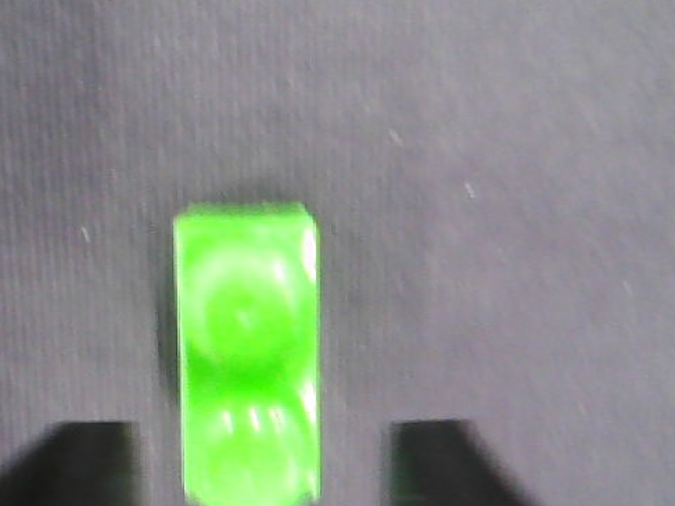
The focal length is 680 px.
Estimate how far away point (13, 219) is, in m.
0.176
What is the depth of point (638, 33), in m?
0.164
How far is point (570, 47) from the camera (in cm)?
16.5
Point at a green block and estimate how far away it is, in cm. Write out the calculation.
Position in the image: (246, 258)
Edge pixels: (181, 369), (318, 366)
Span in pixels = sqrt((318 - 181)^2 + (369 - 366)^2) = 137 px
Physical span: about 3.0 cm
Depth = focal length * physical span / span in pixels = 680 * 3.0 / 137 = 14.9 cm
